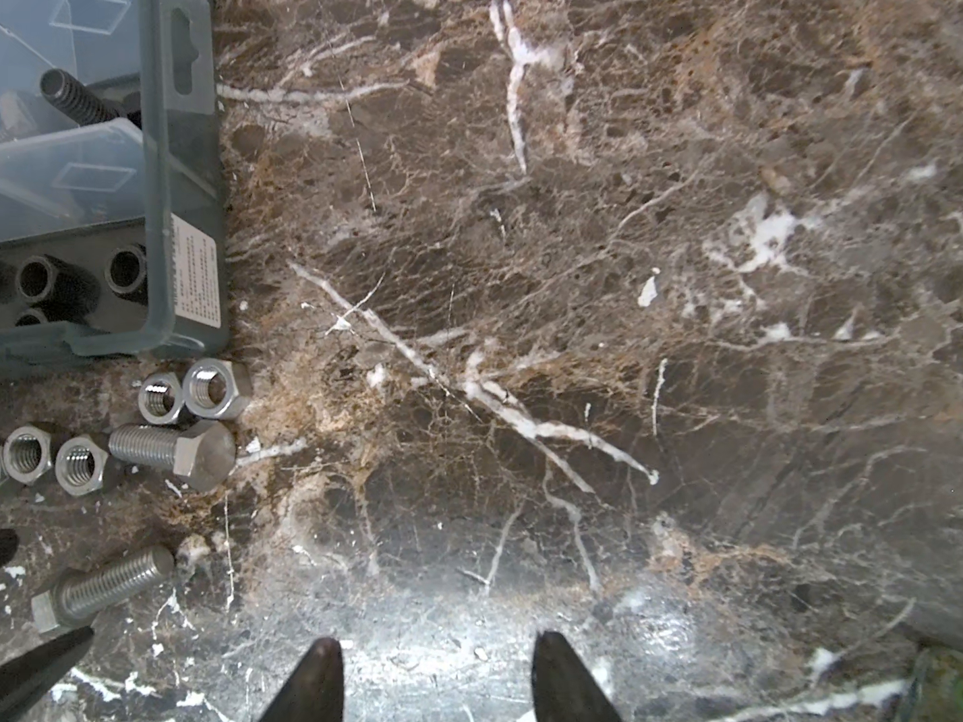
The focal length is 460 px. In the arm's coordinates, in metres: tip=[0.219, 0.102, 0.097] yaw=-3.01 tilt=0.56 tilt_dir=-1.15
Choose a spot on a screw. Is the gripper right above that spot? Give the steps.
Screw: pixel (195, 453)
Where the gripper would land: (475, 550)
Offset right in the picture ≈ -0.107 m
Offset up in the picture ≈ 0.038 m
Picture right, in the arm's axes = (cos(yaw), sin(yaw)) = (cos(-3.01), sin(-3.01)) = (-0.991, -0.131)
Picture up, in the arm's axes = (-sin(yaw), cos(yaw)) = (0.131, -0.991)
Move = offset right * picture right + offset up * picture up = -0.107 * (-0.991, -0.131) + 0.038 * (0.131, -0.991) = (0.111, -0.024) m
Target = tip + move = (0.219, 0.102) + (0.111, -0.024) = (0.330, 0.078) m
Distance to move = sqrt(0.111^2 + (-0.024)^2) = 0.114 m
Lined up (within 0.02 m)? 0.114 >= 0.02, so no
